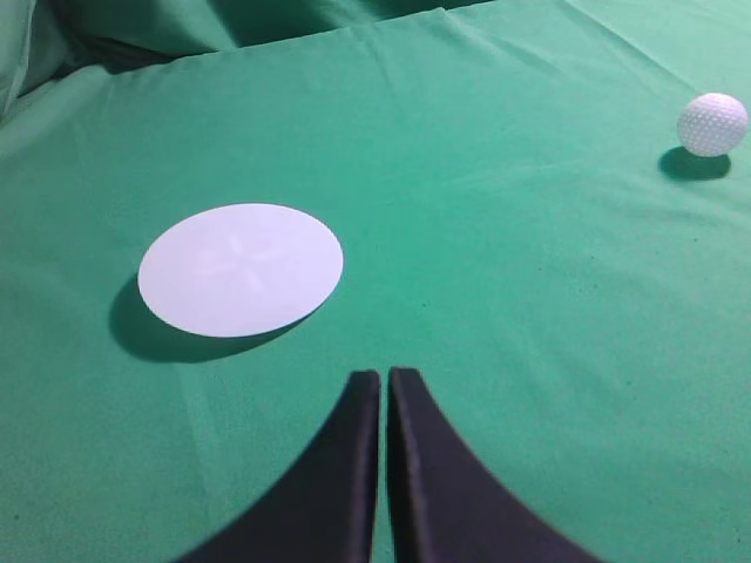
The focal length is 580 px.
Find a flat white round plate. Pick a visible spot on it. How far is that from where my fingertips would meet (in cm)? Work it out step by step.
Where the fingertips would meet: at (386, 414), depth ~ 12.0 cm
Flat white round plate: at (239, 269), depth ~ 34.1 cm
Ahead = object depth - fingertip depth = 34.1 - 12.0 = 22.1 cm
Right of the fingertips ~ -8.2 cm
Down from the fingertips ~ -2.8 cm
Distance = sqrt(ahead**2 + right**2 + down**2) = sqrt(22.1**2 + (-8.2)**2 + (-2.8)**2) = 23.7 cm
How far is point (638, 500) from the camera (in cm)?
22.1
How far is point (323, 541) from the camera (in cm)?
6.3
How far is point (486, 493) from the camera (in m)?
0.075
